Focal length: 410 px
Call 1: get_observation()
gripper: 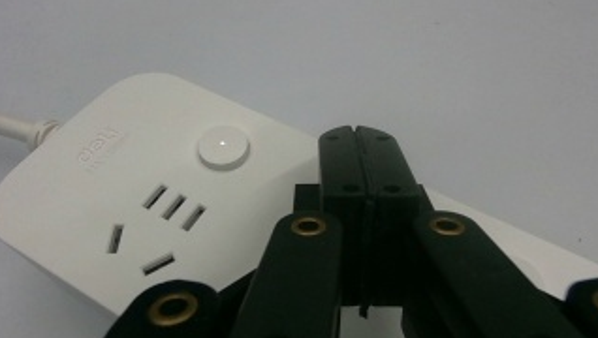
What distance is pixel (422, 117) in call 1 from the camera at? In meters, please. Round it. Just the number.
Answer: 0.17
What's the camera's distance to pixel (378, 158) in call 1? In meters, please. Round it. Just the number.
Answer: 0.10
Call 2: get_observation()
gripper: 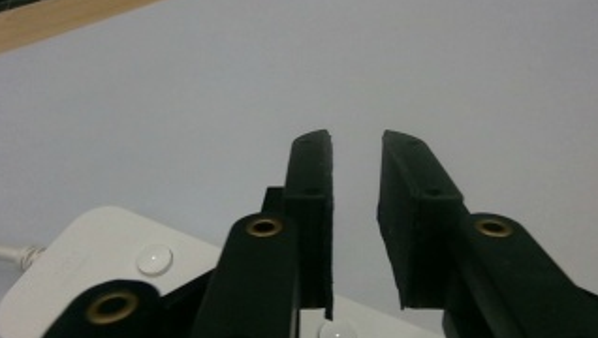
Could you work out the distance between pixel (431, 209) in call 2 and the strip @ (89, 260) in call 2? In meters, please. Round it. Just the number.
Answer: 0.16
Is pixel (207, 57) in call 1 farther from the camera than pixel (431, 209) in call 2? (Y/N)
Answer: Y
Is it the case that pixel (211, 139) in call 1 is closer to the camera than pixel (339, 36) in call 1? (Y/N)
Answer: Y
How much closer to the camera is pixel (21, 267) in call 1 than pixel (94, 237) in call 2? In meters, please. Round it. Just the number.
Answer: 0.05
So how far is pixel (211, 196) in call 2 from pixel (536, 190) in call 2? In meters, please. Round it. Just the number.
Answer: 0.20
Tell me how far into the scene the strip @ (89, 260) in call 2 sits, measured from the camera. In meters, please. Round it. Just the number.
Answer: 0.18
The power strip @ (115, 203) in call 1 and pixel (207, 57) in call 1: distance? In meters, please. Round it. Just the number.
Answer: 0.10
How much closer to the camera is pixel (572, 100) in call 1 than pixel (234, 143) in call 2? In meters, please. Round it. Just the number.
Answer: 0.10
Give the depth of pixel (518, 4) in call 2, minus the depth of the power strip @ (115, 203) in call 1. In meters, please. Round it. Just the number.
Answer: 0.29
